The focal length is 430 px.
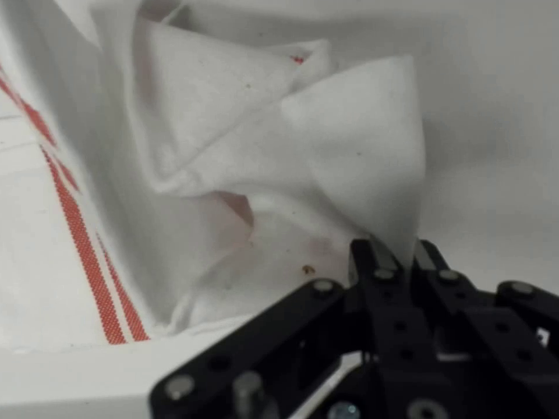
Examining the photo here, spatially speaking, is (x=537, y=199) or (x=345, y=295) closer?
(x=345, y=295)

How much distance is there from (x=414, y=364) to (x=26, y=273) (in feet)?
0.79

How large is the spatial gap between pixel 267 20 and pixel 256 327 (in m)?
0.16

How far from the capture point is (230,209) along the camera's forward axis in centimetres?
19.6

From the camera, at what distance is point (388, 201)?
0.16 metres

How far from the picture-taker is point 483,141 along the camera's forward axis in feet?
0.70

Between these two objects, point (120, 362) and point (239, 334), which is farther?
point (120, 362)

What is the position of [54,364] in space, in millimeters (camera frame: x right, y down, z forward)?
(-142, 99, 283)

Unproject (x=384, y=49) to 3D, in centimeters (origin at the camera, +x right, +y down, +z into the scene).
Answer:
(5.2, -8.0, 20.9)

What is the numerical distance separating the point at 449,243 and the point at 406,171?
98 millimetres

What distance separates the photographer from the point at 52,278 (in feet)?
0.82

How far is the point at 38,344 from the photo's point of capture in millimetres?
262

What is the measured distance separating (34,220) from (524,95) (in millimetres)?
269

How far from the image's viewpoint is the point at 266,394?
0.288 feet

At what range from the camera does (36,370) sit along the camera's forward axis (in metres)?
0.29

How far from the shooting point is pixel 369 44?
21.0 cm

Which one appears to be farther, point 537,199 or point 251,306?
point 537,199
